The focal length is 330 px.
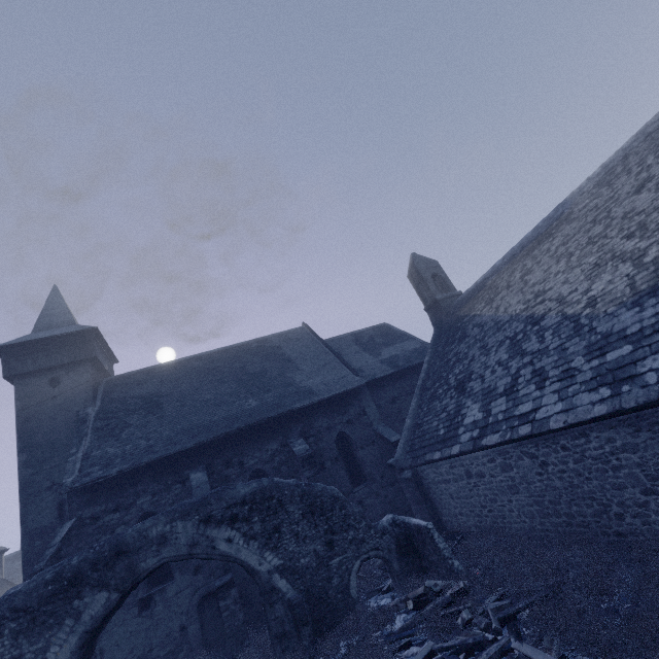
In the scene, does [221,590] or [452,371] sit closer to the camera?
[221,590]

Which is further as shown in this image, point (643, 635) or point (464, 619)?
point (464, 619)

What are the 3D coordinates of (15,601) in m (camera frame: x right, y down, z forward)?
(-7.72, 6.70, 8.11)

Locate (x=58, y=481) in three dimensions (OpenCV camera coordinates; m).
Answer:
(-11.93, 6.68, 14.49)

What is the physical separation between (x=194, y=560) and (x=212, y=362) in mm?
10084

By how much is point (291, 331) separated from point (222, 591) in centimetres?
1475

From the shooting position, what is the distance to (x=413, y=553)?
10141 millimetres

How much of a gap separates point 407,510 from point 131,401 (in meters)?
14.6

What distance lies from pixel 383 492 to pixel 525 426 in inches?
355

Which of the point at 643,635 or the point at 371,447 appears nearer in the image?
the point at 643,635

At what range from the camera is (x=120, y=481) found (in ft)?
42.9

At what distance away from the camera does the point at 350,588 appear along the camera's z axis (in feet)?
31.1

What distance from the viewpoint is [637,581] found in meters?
5.80

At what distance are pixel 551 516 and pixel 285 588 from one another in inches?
291

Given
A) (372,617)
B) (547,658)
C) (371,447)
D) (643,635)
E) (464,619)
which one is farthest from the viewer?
(371,447)

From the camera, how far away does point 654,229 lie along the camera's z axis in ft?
25.1

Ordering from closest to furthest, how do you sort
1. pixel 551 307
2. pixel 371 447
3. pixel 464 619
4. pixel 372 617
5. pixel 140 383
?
pixel 464 619 < pixel 372 617 < pixel 551 307 < pixel 371 447 < pixel 140 383

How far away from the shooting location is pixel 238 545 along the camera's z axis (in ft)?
31.0

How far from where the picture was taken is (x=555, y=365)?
28.2 feet

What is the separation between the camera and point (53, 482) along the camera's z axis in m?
14.4

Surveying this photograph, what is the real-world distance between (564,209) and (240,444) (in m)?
16.1

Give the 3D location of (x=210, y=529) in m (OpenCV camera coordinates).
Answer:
(-3.41, 5.75, 9.46)

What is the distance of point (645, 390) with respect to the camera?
6090 millimetres
